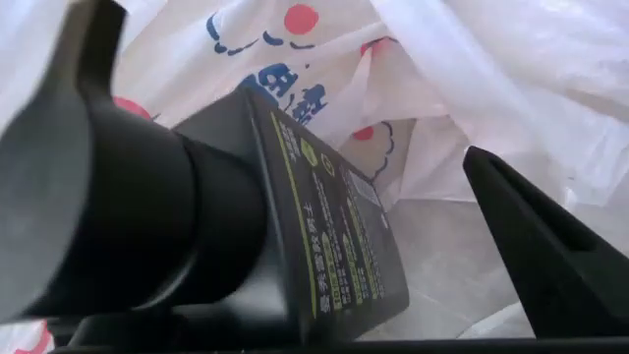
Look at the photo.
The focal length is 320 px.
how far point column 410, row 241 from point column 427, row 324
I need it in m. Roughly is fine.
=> 0.04 m
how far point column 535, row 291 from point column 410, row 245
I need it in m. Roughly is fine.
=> 0.08 m
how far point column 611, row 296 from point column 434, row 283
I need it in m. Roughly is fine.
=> 0.09 m
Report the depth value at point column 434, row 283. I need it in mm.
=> 152 mm
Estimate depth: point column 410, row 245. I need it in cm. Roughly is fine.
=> 16 cm
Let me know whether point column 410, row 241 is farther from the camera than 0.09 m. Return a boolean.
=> True
